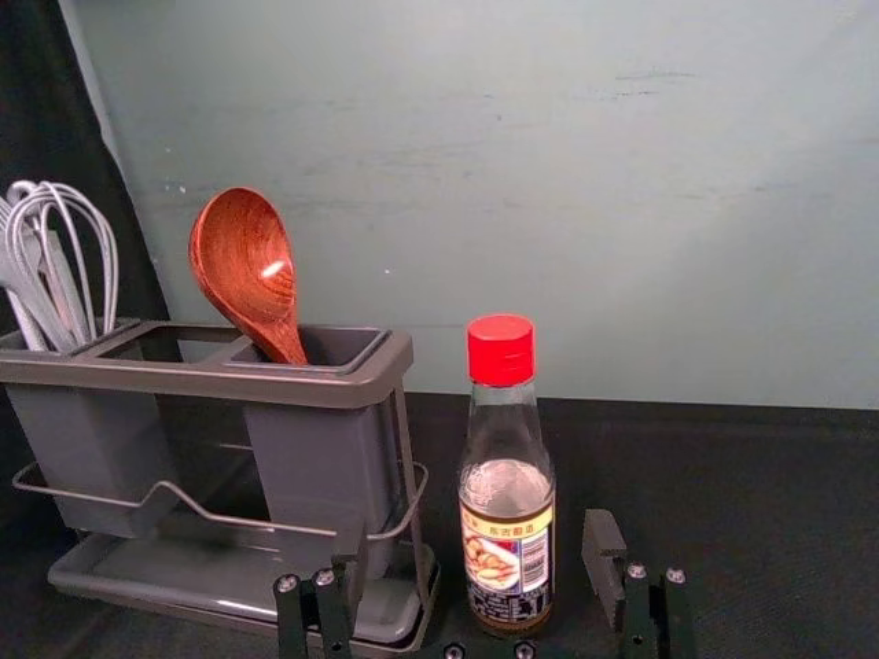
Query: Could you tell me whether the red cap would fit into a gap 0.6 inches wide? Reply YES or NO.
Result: NO
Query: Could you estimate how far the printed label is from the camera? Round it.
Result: 10 inches
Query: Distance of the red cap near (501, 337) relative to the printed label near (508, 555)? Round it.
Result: 4 inches
